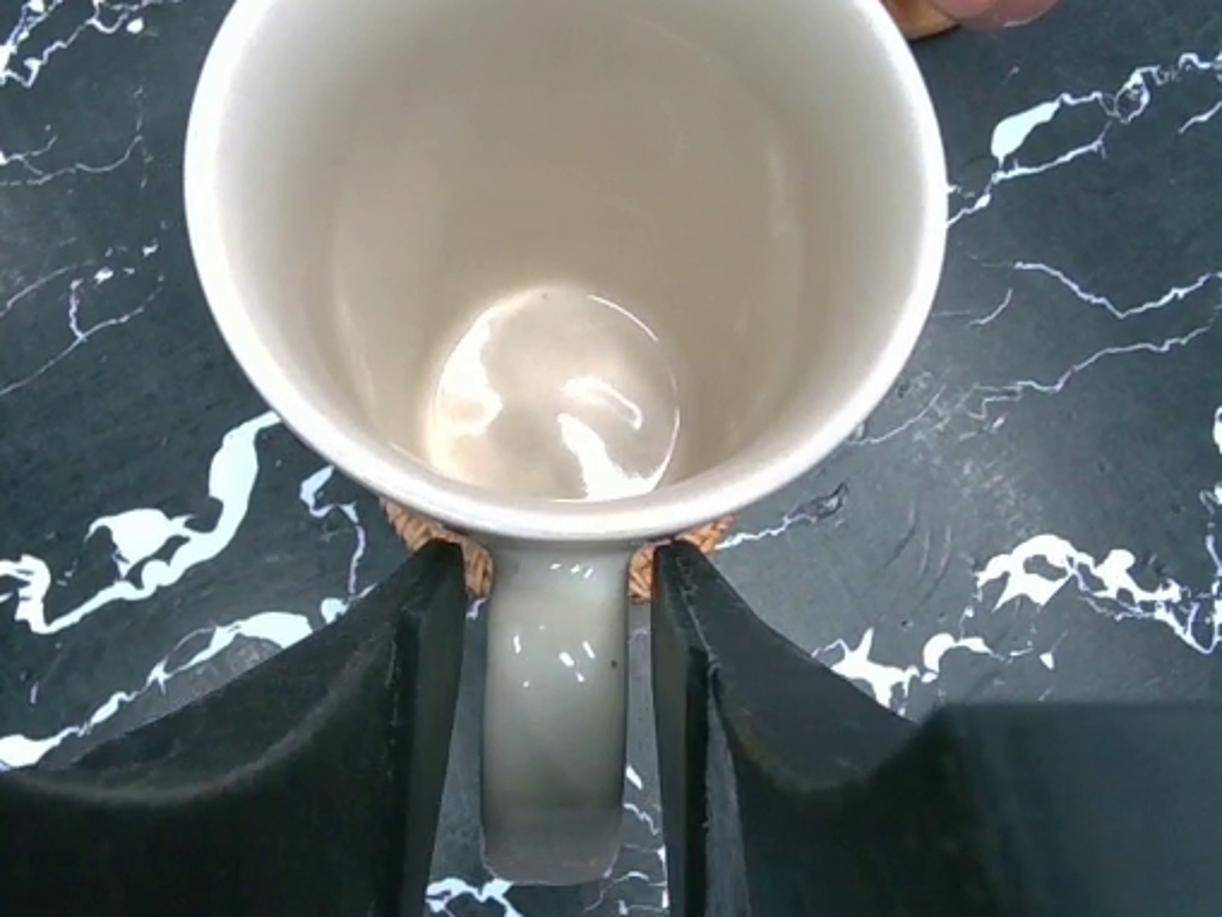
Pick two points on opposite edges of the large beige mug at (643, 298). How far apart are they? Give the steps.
Real size: about 8.2 cm
Endpoints: (327, 457), (941, 150)
Apparent size = sqrt((941 - 327)^2 + (457 - 150)^2) = 686 px
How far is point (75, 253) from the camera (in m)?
0.27
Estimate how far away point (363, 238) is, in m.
0.16
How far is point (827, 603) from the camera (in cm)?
26.2
